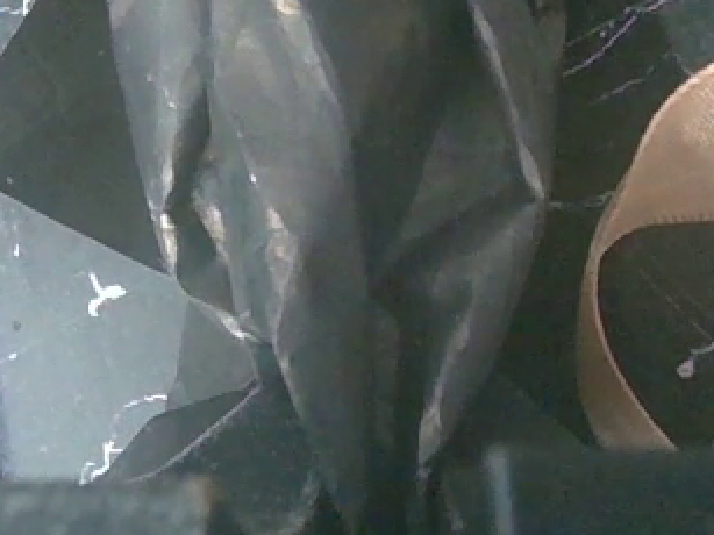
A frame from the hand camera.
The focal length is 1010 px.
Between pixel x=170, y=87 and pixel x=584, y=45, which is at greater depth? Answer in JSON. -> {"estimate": "pixel x=584, y=45"}
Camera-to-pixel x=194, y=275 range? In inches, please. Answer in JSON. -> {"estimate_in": 3.7}
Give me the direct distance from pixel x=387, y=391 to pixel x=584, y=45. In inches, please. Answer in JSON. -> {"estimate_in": 2.5}
